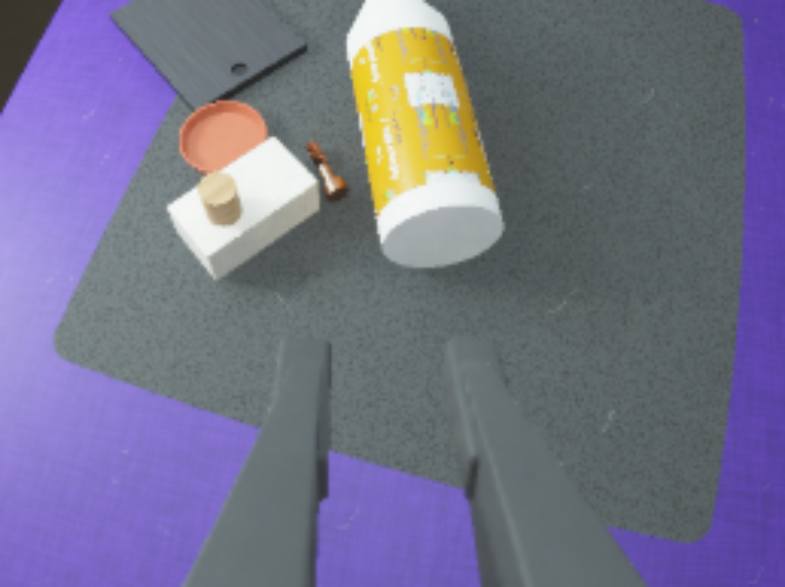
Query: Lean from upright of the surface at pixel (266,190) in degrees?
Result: about 89°
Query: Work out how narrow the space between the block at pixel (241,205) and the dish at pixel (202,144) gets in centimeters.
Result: about 0.7 cm
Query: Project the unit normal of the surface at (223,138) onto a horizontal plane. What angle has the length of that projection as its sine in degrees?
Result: about 0°
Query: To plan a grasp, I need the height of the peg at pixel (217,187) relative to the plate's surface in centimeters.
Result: about 2.5 cm
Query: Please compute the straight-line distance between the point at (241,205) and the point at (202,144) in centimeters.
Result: about 8.1 cm
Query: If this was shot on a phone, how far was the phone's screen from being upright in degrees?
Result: about 65°
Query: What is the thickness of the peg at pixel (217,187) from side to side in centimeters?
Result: about 2.1 cm
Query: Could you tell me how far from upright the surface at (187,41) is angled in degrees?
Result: about 90°
